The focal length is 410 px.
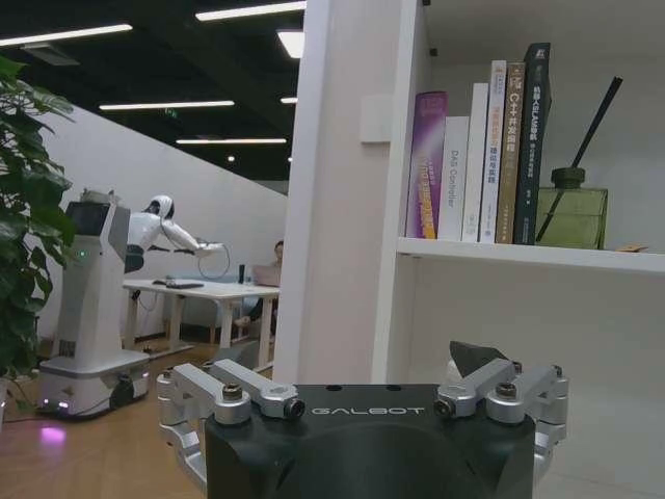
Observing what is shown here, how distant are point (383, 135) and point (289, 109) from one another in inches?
234.04

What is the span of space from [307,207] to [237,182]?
5191 mm

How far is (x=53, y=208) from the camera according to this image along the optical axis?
1.84 metres

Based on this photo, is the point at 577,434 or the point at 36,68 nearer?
the point at 577,434

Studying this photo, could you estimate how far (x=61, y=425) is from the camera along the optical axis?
89.79 inches

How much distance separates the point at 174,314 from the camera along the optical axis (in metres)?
3.91

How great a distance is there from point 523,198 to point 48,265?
373.2cm

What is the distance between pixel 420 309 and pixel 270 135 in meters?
6.47

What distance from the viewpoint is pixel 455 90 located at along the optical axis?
2.358 ft

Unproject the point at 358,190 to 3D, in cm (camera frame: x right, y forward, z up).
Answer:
(4.9, 77.4, 12.3)

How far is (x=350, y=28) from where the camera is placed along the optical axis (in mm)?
793

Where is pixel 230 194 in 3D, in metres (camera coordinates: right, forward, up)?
(-1.414, 5.603, 0.831)

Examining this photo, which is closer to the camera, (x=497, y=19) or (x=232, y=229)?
(x=497, y=19)

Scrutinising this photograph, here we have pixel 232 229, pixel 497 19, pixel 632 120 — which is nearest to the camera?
pixel 497 19

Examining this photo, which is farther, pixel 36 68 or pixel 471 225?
pixel 36 68

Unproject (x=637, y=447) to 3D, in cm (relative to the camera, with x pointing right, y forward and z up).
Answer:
(46.4, 61.9, -29.3)

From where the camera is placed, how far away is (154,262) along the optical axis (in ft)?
13.79

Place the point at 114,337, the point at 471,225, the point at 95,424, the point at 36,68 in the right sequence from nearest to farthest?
the point at 471,225
the point at 95,424
the point at 114,337
the point at 36,68

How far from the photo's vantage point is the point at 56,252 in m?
2.11

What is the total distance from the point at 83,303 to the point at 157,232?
27.81 inches

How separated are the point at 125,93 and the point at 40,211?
18.987ft

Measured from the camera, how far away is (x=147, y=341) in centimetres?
426.4

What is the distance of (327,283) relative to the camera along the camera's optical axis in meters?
0.79
